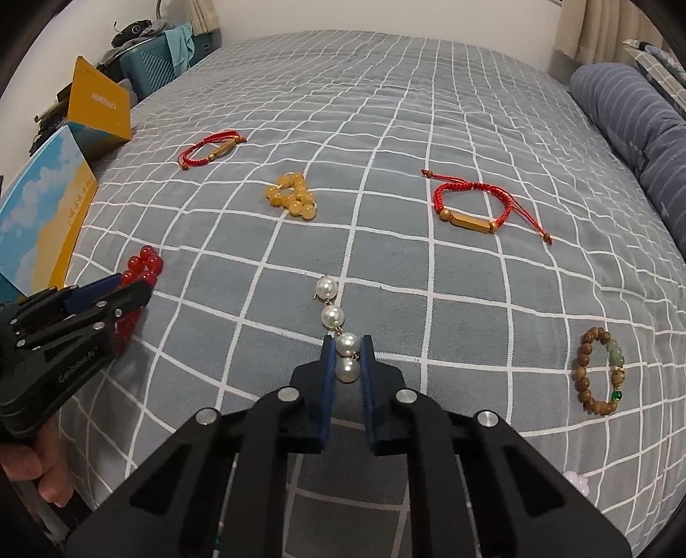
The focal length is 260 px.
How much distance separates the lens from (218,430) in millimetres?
60

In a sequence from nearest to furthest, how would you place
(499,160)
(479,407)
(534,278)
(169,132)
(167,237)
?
(479,407) → (534,278) → (167,237) → (499,160) → (169,132)

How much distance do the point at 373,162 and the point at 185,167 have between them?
0.190 metres

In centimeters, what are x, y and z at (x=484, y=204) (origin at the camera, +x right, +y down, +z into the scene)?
(10.4, -5.8, 18.1)

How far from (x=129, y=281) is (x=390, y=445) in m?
0.187

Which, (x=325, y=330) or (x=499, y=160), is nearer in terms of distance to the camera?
(x=325, y=330)

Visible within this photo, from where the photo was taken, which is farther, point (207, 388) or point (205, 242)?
point (205, 242)

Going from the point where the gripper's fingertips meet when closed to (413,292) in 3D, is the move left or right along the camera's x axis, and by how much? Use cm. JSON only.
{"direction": "right", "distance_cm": 3.3}

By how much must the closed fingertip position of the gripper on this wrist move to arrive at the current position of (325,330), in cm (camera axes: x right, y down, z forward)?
(-1.4, -1.1, 0.1)

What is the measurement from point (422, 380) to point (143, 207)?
0.884 ft

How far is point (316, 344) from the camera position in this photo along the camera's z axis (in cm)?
12.7

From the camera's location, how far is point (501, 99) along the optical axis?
16.17 inches

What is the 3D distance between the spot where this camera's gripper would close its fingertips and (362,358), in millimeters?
25

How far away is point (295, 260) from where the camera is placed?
153 mm

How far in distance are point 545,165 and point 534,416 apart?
0.301m

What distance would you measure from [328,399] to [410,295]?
0.078m

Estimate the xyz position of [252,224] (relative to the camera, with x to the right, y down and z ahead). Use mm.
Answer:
(-67, -38, 170)

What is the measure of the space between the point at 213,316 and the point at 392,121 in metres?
0.286

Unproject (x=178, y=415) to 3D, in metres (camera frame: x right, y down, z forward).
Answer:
(-0.091, 0.072, 0.104)

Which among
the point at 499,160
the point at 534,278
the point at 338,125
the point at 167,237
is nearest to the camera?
the point at 534,278

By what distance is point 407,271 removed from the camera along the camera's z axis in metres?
0.148

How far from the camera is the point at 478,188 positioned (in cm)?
19.1

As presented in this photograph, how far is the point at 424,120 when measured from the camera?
28.9 centimetres

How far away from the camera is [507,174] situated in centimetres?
21.5

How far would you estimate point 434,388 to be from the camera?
11.4cm

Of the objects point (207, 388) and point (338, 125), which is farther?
point (338, 125)

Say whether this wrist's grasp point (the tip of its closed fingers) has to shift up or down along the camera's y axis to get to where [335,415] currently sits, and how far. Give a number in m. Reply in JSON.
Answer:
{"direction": "down", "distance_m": 0.024}
